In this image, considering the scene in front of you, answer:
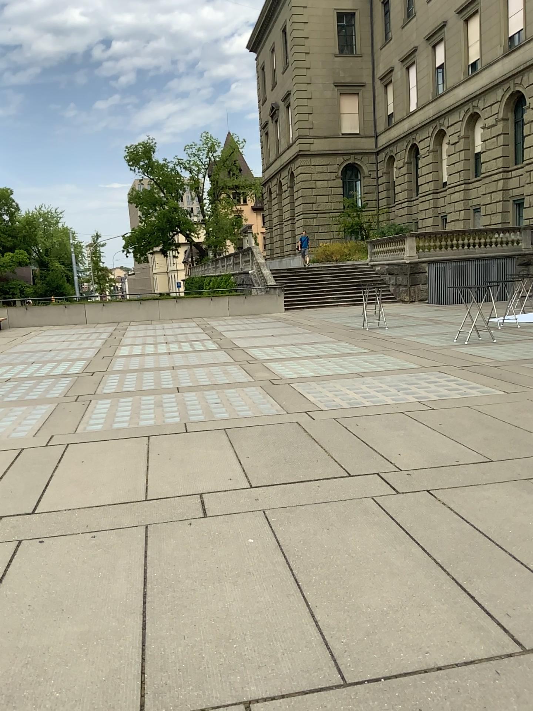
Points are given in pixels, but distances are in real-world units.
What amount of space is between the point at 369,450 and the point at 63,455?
2.57m

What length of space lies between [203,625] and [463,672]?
3.56 ft

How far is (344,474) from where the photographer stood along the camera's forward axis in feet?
14.4

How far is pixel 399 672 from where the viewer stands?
7.33ft

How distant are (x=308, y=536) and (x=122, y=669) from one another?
1.38 meters

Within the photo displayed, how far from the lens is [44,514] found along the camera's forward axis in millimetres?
3873

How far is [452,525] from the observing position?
11.4 feet

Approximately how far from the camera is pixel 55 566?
3184mm

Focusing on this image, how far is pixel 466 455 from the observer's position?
4684 millimetres

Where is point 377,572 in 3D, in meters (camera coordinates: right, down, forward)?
(0.55, 1.10, 2.97)

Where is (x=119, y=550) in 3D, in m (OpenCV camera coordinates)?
(-0.84, 1.11, 3.35)

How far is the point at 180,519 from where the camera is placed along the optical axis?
12.2 ft

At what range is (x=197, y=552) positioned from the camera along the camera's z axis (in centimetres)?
327

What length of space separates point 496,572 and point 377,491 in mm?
1194

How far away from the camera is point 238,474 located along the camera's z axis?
4477 millimetres

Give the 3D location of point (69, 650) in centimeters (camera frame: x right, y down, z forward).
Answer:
(-82, 123, 245)
